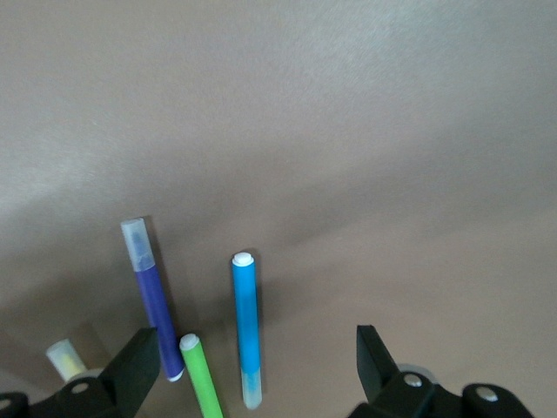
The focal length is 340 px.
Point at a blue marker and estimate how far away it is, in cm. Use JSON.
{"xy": [134, 230], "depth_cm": 23.3}
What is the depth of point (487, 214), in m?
0.244
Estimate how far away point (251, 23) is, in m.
0.206
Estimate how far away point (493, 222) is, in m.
0.246
